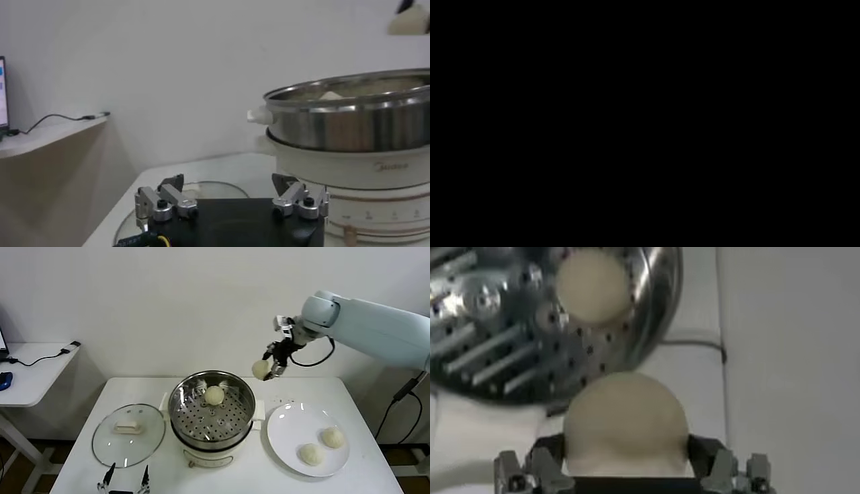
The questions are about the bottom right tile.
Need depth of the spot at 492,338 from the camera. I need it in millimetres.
I'd estimate 348 millimetres.
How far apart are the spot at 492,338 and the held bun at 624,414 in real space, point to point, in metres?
0.193 metres
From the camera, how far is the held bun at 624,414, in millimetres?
The camera is 227 millimetres from the held bun at 624,414.
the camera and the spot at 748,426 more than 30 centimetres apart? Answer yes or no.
Yes.
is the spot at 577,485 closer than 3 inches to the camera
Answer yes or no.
No.
